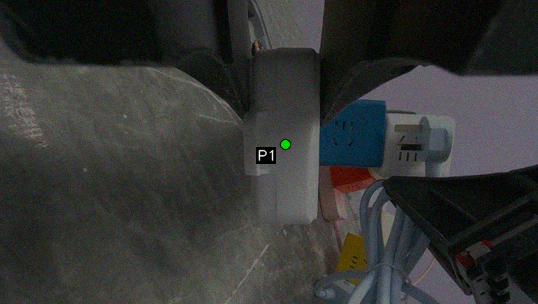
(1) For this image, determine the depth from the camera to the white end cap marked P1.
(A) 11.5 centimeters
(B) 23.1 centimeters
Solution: A
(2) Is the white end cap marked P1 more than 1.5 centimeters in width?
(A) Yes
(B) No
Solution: A
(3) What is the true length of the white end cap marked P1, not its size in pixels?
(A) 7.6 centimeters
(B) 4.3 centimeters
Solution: A
